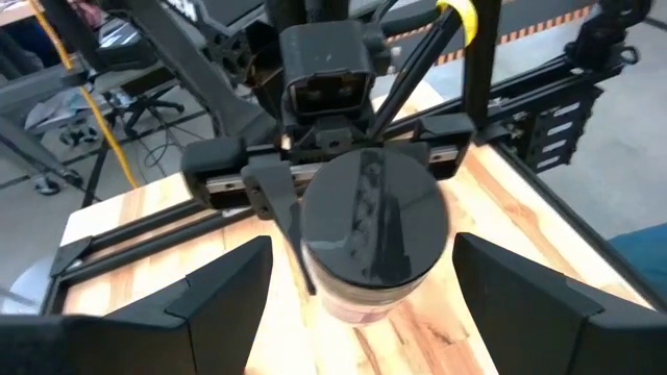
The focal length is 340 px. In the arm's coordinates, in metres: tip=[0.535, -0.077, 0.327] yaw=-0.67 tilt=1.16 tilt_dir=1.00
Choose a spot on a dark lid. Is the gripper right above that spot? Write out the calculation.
Dark lid: pixel (370, 214)
Where the gripper would land: (367, 249)
Gap right in the picture ≈ 0.003 m
Gap up in the picture ≈ 0.005 m
Picture right, in the arm's axes = (cos(yaw), sin(yaw)) = (cos(-0.67), sin(-0.67)) = (0.784, -0.621)
Picture up, in the arm's axes = (-sin(yaw), cos(yaw)) = (0.621, 0.784)
Move = gap right · picture right + gap up · picture up = 0.003 · (0.784, -0.621) + 0.005 · (0.621, 0.784) = (0.005, 0.002) m
Target = tip + move = (0.535, -0.077) + (0.005, 0.002) = (0.540, -0.075) m
Distance to move = √(0.005² + 0.002²) = 0.005 m
Lined up (within 0.02 m)? 0.005 < 0.02, so yes
